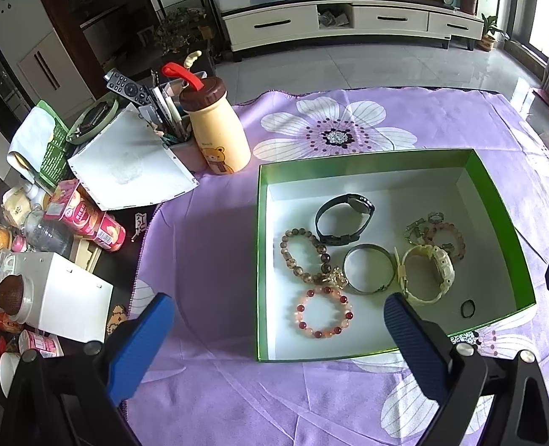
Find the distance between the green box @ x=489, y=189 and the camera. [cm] About 22.6 cm.
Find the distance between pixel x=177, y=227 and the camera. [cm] About 35.3 cm.
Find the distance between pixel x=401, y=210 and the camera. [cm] About 30.4 cm.
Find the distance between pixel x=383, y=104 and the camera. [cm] About 42.2 cm.
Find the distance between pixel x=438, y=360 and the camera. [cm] About 6.1 cm.
